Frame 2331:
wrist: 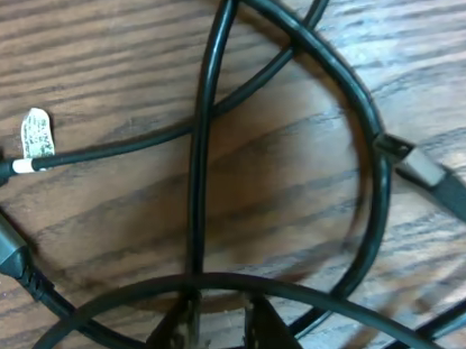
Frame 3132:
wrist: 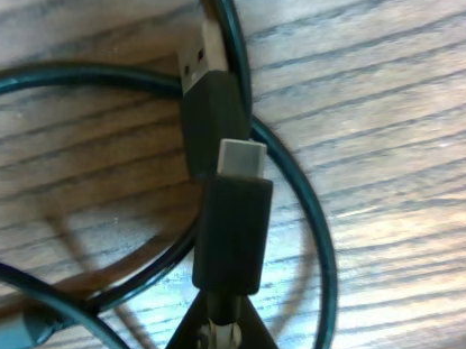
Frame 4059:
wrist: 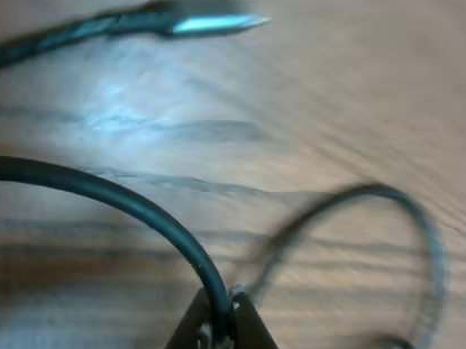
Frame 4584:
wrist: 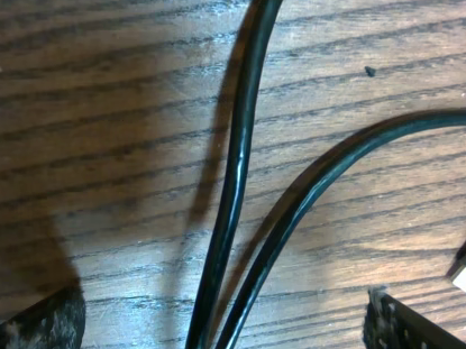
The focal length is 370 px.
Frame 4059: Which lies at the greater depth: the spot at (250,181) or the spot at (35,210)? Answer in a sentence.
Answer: Looking at the spot at (250,181) and the spot at (35,210), the one further back is the spot at (250,181).
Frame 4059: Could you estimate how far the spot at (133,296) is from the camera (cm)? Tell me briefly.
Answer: The spot at (133,296) is at a depth of 10.8cm.
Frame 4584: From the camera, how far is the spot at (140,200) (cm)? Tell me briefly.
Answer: The camera depth at the spot at (140,200) is 9.3cm.
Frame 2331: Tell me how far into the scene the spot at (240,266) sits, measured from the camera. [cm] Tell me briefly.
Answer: The camera is separated from the spot at (240,266) by 11.2cm.
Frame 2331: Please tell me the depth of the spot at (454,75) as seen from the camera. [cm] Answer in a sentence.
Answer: Looking through the camera, the spot at (454,75) is about 9.8cm away.
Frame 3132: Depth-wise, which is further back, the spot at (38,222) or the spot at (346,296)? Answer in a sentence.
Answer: In terms of distance to the camera, between the spot at (38,222) and the spot at (346,296) the larger belongs to the spot at (346,296).
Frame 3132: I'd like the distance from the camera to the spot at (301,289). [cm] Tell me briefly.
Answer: The depth of the spot at (301,289) is 11.4cm.
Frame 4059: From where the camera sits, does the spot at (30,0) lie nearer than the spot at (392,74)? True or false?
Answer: True.
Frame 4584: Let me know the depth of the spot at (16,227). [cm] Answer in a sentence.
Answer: The z-distance from the camera to the spot at (16,227) is 8.7cm.
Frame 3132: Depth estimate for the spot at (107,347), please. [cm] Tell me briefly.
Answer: The spot at (107,347) appears at a camera distance of 11.1cm.
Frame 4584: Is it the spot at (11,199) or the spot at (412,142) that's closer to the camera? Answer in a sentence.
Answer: Between the spot at (11,199) and the spot at (412,142), the lens is nearest to the spot at (11,199).
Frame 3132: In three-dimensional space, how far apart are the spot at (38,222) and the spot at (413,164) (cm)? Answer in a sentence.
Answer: In the real scene, the spot at (38,222) and the spot at (413,164) are separated by 10.4cm, point to point.
